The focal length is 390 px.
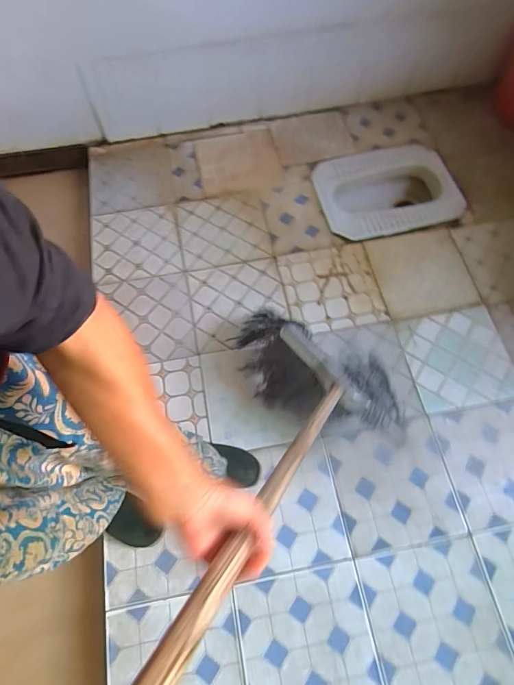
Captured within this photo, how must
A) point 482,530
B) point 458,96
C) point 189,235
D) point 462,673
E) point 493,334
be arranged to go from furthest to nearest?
point 458,96 > point 189,235 > point 493,334 > point 482,530 > point 462,673

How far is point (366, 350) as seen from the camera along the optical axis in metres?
1.151

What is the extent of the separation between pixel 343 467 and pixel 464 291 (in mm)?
687

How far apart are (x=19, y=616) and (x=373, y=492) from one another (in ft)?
3.134

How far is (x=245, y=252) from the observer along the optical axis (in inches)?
52.20

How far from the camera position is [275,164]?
4.935 feet

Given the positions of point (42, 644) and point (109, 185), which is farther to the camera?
point (109, 185)

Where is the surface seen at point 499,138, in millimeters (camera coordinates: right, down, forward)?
(931, -784, 1498)

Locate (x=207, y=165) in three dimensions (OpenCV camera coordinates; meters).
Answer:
(-0.193, -0.688, 1.514)

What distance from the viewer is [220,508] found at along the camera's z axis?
0.375m

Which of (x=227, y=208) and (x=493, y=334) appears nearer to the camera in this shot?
(x=493, y=334)

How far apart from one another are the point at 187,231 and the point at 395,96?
1002 mm

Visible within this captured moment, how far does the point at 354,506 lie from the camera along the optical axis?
3.246 ft

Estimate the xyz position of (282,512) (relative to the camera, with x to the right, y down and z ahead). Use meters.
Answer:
(0.064, 0.432, 0.992)

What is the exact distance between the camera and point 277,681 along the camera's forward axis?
2.810 feet

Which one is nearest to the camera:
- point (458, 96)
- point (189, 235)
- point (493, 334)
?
point (493, 334)

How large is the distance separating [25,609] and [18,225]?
1173 millimetres

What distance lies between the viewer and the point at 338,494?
1000 mm

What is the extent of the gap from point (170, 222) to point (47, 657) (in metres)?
1.302

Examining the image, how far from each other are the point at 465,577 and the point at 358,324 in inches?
27.54

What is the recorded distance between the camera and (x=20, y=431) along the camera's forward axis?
0.388 metres

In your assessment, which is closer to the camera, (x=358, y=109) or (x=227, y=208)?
(x=227, y=208)

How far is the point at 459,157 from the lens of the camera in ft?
5.116
